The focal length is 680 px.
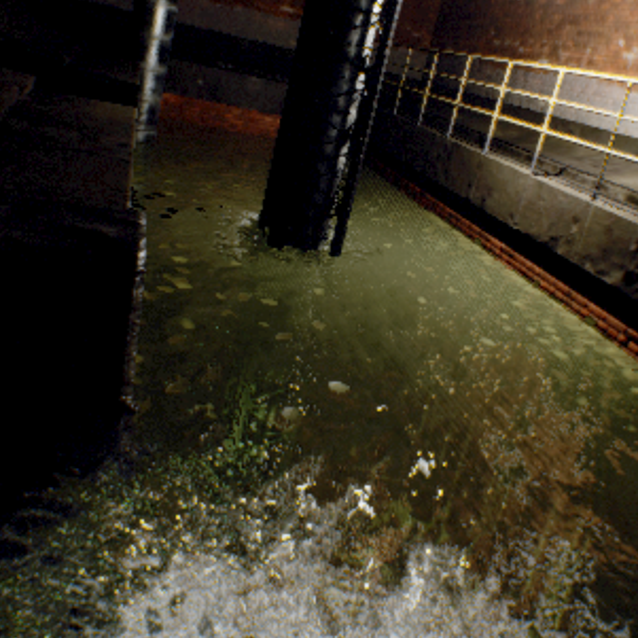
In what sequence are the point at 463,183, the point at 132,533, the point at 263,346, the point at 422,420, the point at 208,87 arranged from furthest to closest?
the point at 208,87
the point at 422,420
the point at 463,183
the point at 132,533
the point at 263,346

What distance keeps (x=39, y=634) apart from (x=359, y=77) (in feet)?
20.5

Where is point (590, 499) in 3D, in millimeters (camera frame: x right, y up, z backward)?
(2665, -1707, -6868)

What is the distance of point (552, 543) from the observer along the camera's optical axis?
7.40 metres

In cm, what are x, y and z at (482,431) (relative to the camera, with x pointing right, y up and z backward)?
(208, -136, -881)

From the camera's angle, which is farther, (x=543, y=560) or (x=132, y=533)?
(x=132, y=533)

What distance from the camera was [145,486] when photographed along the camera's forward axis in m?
8.97

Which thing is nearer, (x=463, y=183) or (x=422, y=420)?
(x=463, y=183)

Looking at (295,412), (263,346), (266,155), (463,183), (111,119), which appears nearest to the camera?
(295,412)

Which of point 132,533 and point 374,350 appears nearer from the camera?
point 132,533

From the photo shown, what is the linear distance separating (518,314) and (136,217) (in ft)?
22.4

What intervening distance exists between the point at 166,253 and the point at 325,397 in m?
5.33

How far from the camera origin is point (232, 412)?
7787 millimetres

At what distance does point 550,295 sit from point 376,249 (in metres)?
5.47

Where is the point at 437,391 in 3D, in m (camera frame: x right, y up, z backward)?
(1.73, -0.98, -10.02)

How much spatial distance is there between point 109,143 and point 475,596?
253 inches

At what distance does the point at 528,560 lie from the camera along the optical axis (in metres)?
7.76

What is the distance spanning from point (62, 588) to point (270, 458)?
6.98 meters

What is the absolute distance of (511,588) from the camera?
7910 mm

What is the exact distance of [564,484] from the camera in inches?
285

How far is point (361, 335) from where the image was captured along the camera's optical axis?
13085mm

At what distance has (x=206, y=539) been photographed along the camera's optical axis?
8.74 m

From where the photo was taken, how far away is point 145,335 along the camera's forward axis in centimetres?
1262
